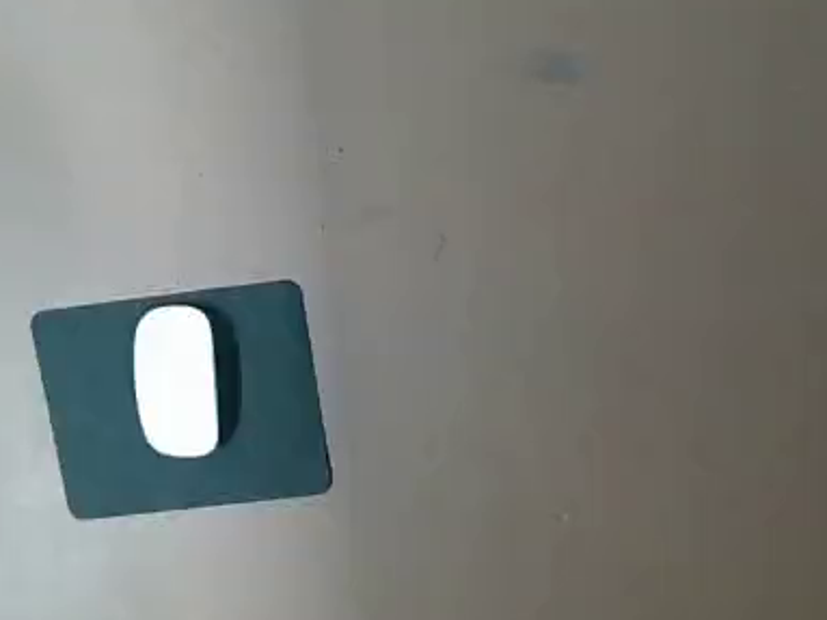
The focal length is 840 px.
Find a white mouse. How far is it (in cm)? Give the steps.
Pixel: (175, 370)
Edges: (171, 305), (179, 456)
Apparent size = √((179 - 171)² + (456 - 305)²) = 151 px
Physical size ≈ 11.1 cm
Depth = focal length × physical size / apparent size = 840 × 11.1 / 151 = 61.7 cm
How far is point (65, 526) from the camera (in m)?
0.647
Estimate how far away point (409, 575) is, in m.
0.643
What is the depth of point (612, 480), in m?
0.625
